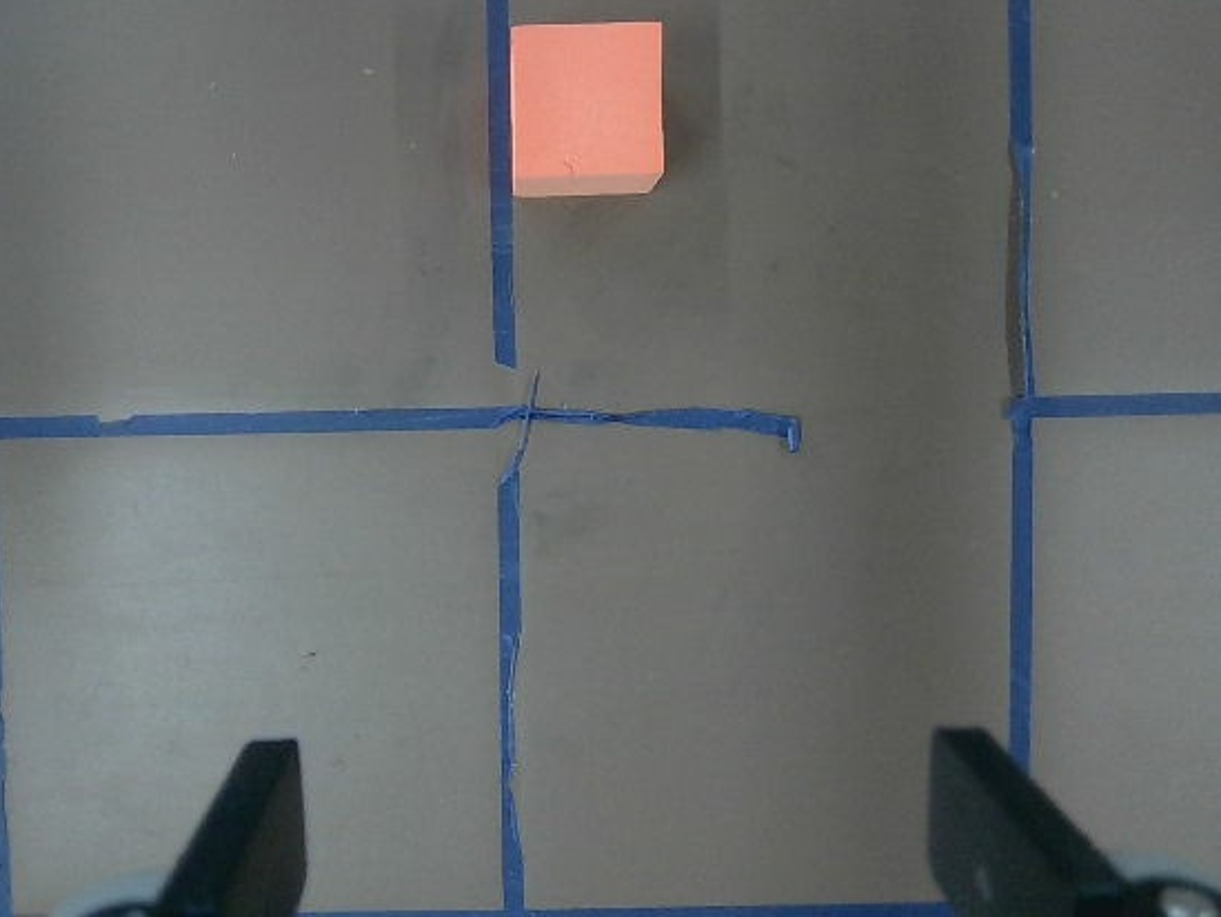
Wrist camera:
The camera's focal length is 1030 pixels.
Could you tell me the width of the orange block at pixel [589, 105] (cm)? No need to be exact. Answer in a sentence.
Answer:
The estimated width of the orange block at pixel [589, 105] is 6 centimetres.
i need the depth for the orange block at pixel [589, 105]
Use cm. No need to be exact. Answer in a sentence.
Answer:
Along the camera's viewing axis, the orange block at pixel [589, 105] is 41 centimetres out.
